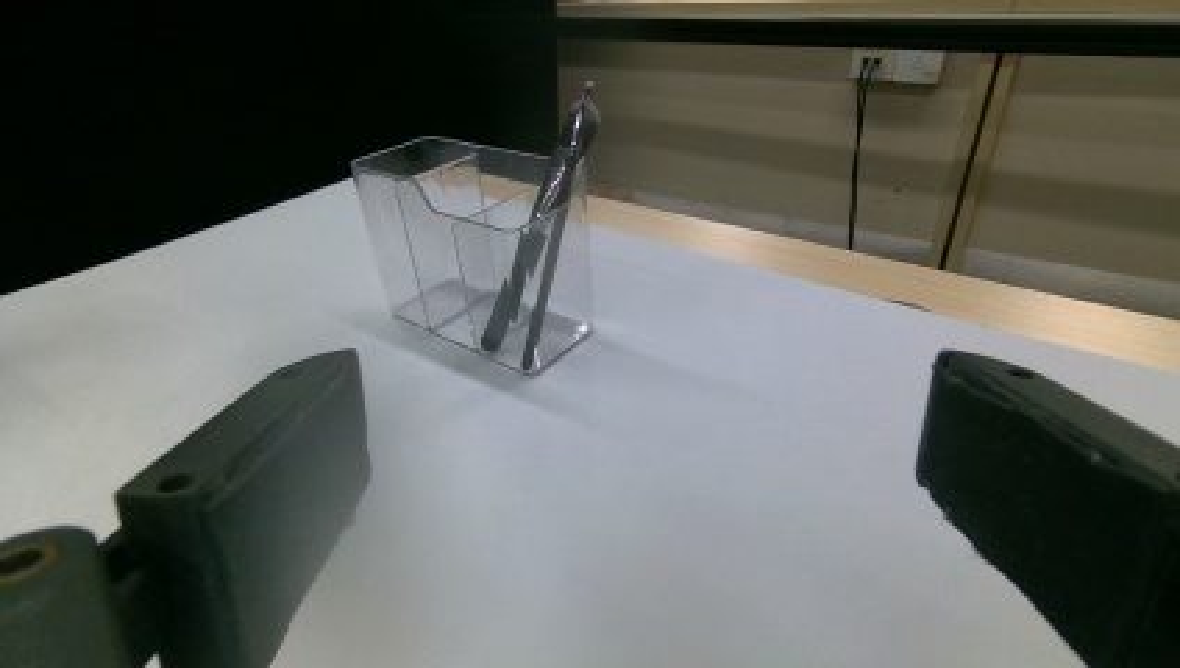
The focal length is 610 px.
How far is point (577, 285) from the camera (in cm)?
33.3
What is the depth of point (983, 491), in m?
0.077
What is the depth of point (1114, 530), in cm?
6.0
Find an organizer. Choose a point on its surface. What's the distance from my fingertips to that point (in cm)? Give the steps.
Where the fingertips would meet: at (637, 368), depth ≈ 11.2 cm
Organizer: at (449, 190), depth ≈ 34.5 cm
Ahead = object depth - fingertip depth = 34.5 - 11.2 = 23.3 cm
Right of the fingertips ≈ -8.9 cm
Down from the fingertips ≈ -8.8 cm
Distance = √(ahead² + right² + down²) = √(23.3² + (-8.9)² + (-8.8)²) = 26.4 cm
